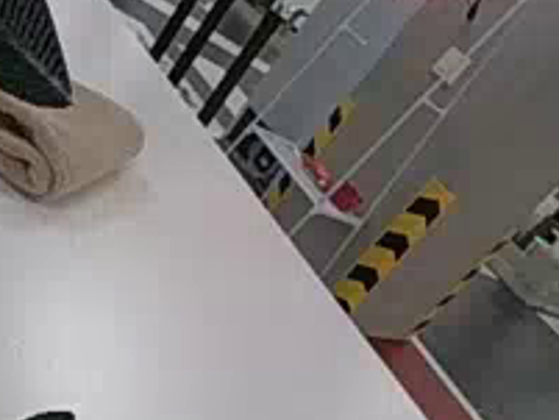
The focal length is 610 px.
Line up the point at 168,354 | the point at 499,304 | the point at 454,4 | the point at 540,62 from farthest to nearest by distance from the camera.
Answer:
the point at 499,304 → the point at 454,4 → the point at 540,62 → the point at 168,354

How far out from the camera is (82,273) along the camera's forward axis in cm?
43.1

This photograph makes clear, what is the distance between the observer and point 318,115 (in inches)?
112.13

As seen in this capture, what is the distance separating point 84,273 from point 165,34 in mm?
2190

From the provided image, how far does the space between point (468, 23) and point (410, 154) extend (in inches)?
22.17

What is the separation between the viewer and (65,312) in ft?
1.268

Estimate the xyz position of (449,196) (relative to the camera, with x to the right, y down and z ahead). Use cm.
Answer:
(67.0, -5.3, 235.6)

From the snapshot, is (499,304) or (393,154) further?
(499,304)

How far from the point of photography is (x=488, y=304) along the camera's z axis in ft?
16.616

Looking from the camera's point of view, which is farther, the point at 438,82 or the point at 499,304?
the point at 499,304

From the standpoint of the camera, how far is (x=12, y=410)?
30.2cm

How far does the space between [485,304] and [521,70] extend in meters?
3.194

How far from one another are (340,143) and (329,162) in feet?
0.328

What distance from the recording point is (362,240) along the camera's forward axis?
8.270 ft

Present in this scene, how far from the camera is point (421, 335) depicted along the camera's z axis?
11.042 ft

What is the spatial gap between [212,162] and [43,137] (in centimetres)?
35.8

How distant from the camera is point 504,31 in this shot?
2.306 meters

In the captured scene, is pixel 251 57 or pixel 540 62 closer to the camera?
pixel 540 62

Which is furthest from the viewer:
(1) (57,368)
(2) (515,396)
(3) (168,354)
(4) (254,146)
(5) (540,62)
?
(2) (515,396)

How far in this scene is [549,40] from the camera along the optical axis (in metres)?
2.185

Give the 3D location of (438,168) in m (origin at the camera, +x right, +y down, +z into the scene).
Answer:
(0.629, -0.163, 2.378)

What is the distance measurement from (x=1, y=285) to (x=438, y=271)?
8.505 feet

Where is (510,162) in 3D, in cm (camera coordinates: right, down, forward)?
(95.3, -19.4, 245.8)
